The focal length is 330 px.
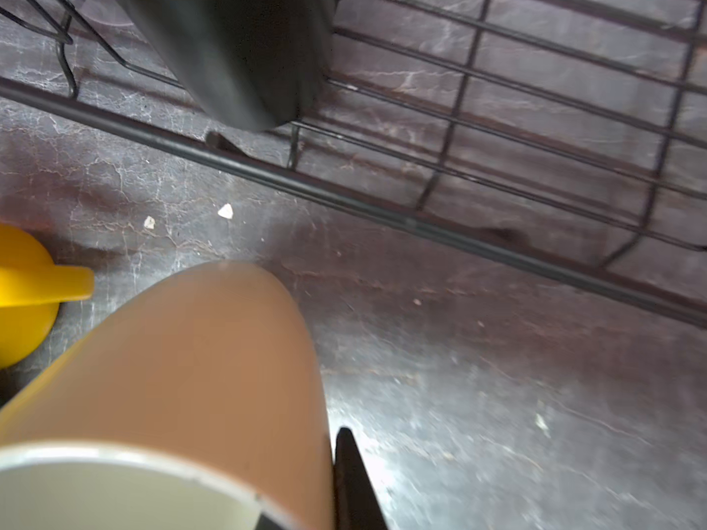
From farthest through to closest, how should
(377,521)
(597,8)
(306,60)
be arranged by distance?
(597,8), (306,60), (377,521)

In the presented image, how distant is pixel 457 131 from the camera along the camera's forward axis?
20.8 centimetres

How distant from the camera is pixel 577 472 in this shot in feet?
0.684

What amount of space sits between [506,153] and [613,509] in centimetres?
19.9

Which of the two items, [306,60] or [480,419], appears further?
[480,419]

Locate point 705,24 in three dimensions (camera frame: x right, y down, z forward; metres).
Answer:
(0.205, -0.132, 0.221)

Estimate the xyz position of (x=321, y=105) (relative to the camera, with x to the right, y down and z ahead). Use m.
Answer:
(-0.021, -0.091, 0.201)

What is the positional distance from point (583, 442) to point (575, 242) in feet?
0.351

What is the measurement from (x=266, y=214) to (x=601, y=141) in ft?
0.664

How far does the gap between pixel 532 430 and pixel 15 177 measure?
346 mm

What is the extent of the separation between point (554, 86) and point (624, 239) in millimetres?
93

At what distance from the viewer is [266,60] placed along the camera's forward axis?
118 millimetres

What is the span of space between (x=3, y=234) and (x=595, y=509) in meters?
0.359

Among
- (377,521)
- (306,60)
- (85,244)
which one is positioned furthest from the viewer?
(85,244)

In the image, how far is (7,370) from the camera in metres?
0.182

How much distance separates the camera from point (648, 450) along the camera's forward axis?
0.212 meters

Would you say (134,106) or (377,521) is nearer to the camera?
(377,521)

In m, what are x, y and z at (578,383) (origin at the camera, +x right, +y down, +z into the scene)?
(0.127, 0.064, 0.210)

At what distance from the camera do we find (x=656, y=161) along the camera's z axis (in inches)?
8.51

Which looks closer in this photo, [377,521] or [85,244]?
[377,521]

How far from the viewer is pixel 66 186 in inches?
7.41

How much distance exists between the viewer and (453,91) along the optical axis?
0.208 metres

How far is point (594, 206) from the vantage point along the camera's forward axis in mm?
213
